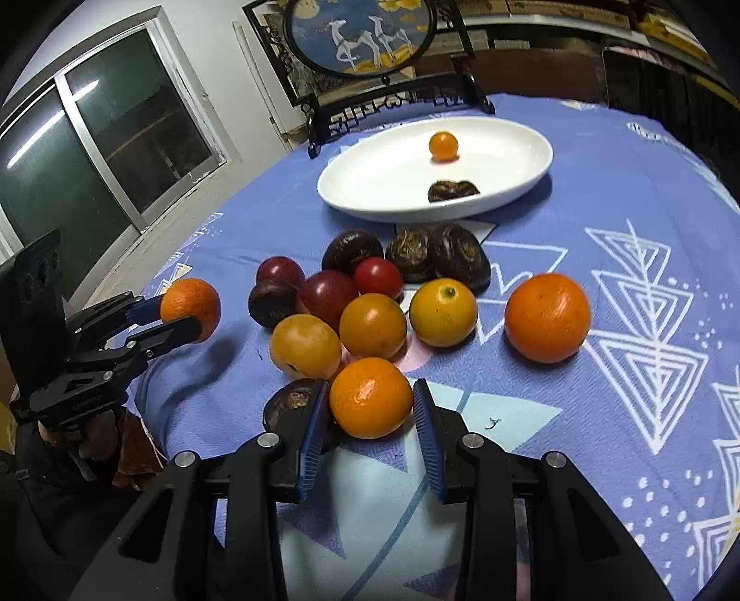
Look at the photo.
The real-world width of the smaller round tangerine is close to 0.034 m.
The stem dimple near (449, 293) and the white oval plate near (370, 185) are 0.224 m apart.
